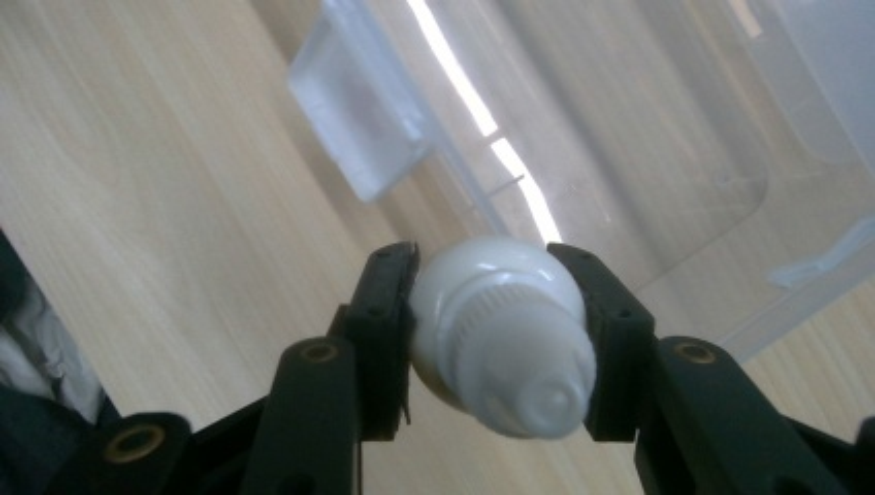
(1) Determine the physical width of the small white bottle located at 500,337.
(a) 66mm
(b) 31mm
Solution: (b) 31mm
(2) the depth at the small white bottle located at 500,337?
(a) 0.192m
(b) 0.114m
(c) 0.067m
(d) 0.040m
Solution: (c) 0.067m
